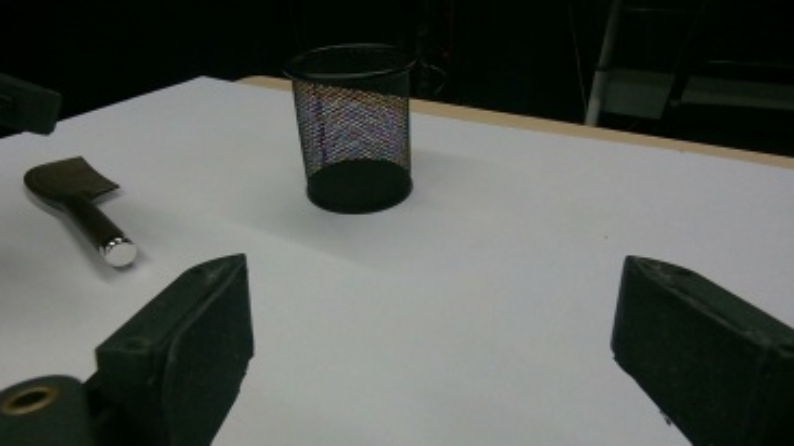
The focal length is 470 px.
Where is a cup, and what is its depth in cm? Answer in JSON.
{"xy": [351, 79], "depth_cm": 28.2}
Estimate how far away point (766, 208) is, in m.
0.327
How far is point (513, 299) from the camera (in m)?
0.259
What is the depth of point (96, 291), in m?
0.278
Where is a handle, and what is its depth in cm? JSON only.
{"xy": [115, 247], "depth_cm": 28.5}
